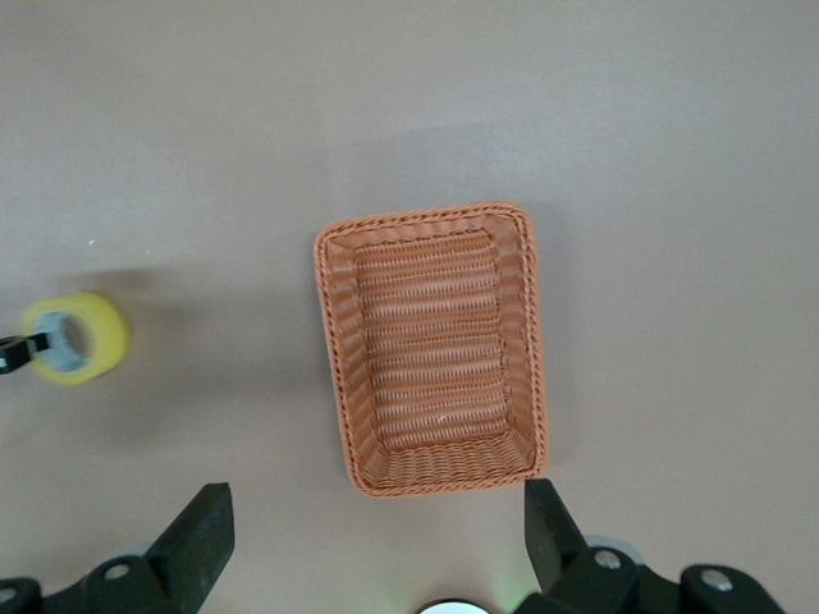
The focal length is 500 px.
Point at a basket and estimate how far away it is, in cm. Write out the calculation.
Location: (428, 293)
Opposite edges: (419, 211), (455, 490)
Apparent size = sqrt((455 - 419)^2 + (490 - 211)^2) = 281 px
Physical size ≈ 34.0 cm
Distance from the camera = focal length * physical size / apparent size = 500 * 34.0 / 281 = 60.5 cm
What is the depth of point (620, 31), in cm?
54.4
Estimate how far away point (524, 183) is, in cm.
58.1
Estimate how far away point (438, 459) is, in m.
0.640
